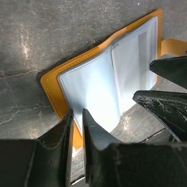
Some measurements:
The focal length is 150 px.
Input: How big is the sideways gap from the hand to the card holder near (52, 87), and which way? Tell me briefly.
Output: It comes to 2.1 centimeters left.
